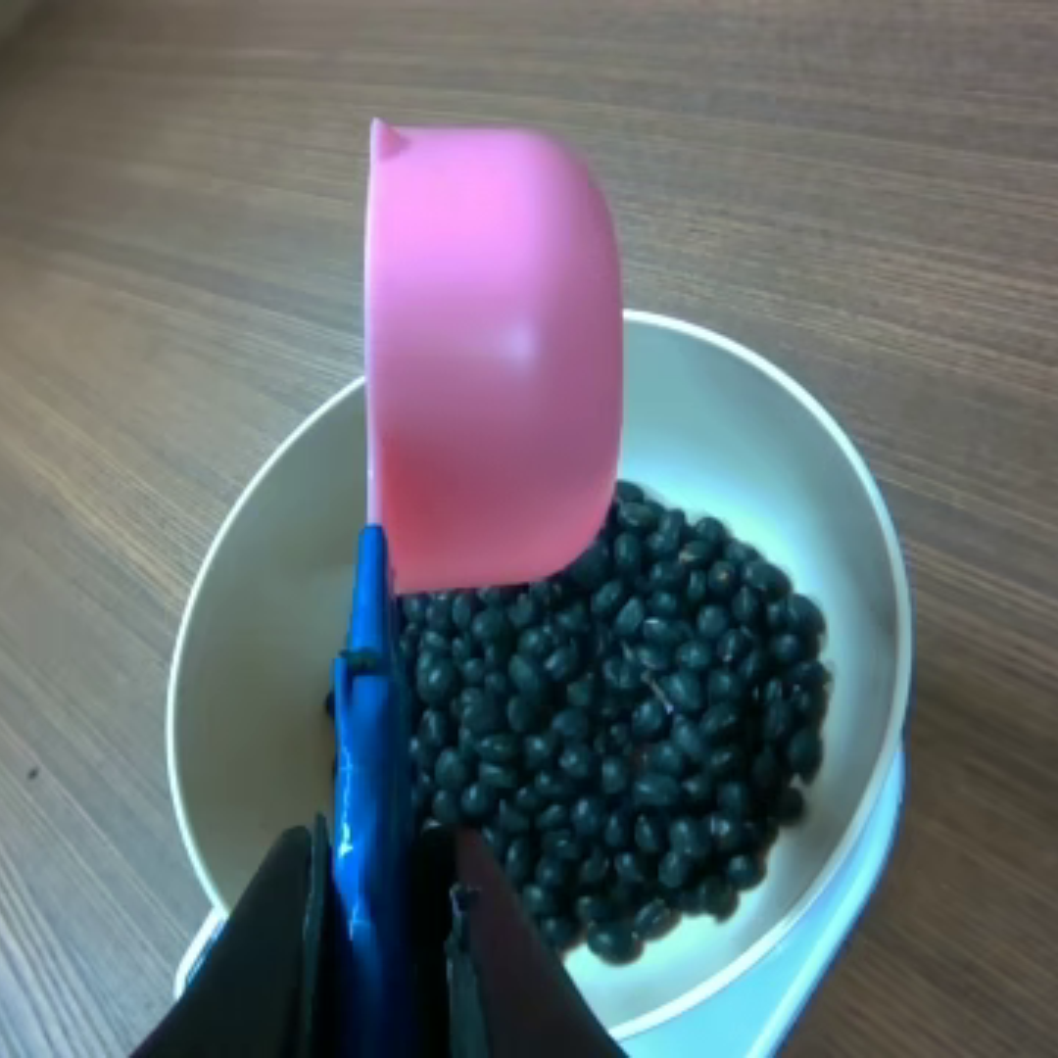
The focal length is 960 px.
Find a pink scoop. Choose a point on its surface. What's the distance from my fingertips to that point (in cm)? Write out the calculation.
Where the fingertips would meet: at (387, 877), depth ≈ 9.5 cm
Pink scoop: at (495, 263), depth ≈ 12.8 cm
Forward = object depth − fingertip depth = 12.8 − 9.5 = 3.3 cm
Right of the fingertips ≈ 1.4 cm
Down from the fingertips ≈ -7.0 cm
Total distance = √(forward² + right² + down²) = √(3.3² + 1.4² + (-7.0)²) = 7.9 cm
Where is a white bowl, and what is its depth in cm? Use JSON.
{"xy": [736, 445], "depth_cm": 22.5}
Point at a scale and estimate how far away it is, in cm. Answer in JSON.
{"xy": [783, 980], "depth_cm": 21.9}
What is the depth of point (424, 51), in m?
0.488
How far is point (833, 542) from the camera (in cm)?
20.5
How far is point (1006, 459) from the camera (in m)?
0.266
